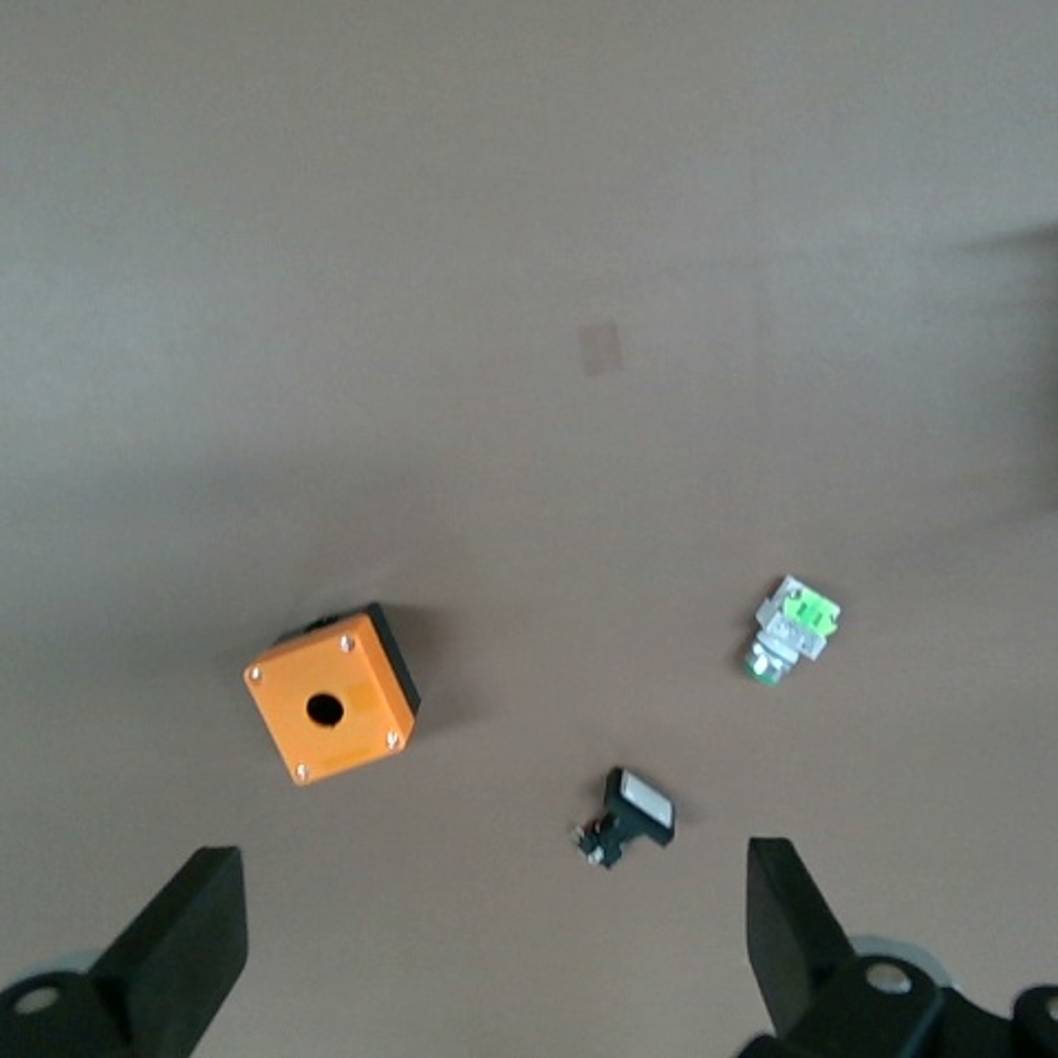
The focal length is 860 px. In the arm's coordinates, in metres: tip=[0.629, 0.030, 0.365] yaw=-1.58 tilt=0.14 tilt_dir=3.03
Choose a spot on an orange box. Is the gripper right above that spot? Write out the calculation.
Orange box: pixel (333, 693)
Going straight down, the gripper lands at: (545, 504)
Gap right in the image ≈ -0.122 m
Gap up in the image ≈ -0.096 m
Image right, in the arm's axes = (cos(yaw), sin(yaw)) = (cos(-1.58), sin(-1.58)) = (-0.009, -1.000)
Image up, in the arm's axes = (-sin(yaw), cos(yaw)) = (1.000, -0.009)
Move = gap right * image right + gap up * image up = -0.122 * (-0.009, -1.000) + (-0.096) * (1.000, -0.009) = (-0.095, 0.123) m
New position = tip + move = (0.629, 0.030) + (-0.095, 0.123) = (0.534, 0.153) m
Length of the move = sqrt((-0.095)^2 + 0.123^2) = 0.155 m
Lined up (within 0.02 m)? 0.155 >= 0.02, so no
